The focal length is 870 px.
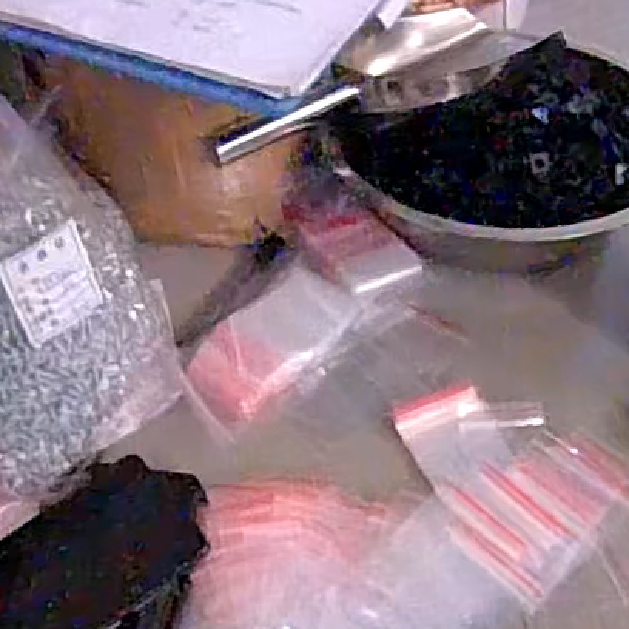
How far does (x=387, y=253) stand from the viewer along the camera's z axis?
57.4 centimetres

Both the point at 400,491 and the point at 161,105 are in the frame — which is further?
the point at 161,105

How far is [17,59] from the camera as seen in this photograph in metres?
0.526

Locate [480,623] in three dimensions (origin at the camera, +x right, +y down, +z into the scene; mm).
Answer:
(78, 144, 419)

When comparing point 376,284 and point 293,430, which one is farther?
point 376,284

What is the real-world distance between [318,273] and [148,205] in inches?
4.97

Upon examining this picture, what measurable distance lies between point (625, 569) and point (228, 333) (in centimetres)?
24.8

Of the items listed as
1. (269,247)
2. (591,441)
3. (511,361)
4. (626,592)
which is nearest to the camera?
(626,592)

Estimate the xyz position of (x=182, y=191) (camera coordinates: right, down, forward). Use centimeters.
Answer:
(-9.0, -8.3, 58.4)

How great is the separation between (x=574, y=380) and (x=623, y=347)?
3.7 cm

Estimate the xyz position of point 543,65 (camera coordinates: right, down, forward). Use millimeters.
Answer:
(158, -172, 587)

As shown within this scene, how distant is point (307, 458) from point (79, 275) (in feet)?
0.528

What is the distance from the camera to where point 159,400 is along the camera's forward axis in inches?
20.55

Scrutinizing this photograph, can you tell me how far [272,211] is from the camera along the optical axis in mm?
595

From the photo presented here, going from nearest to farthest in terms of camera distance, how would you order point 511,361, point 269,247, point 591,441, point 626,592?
point 626,592
point 591,441
point 511,361
point 269,247

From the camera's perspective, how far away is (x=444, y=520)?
453mm

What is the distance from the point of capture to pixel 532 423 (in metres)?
0.494

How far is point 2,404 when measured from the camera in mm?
433

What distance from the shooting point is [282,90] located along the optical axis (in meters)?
0.447

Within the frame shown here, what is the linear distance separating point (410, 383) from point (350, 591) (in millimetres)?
149

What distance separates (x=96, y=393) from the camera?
0.464 metres

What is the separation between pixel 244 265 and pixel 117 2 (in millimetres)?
191

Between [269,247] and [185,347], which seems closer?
[185,347]
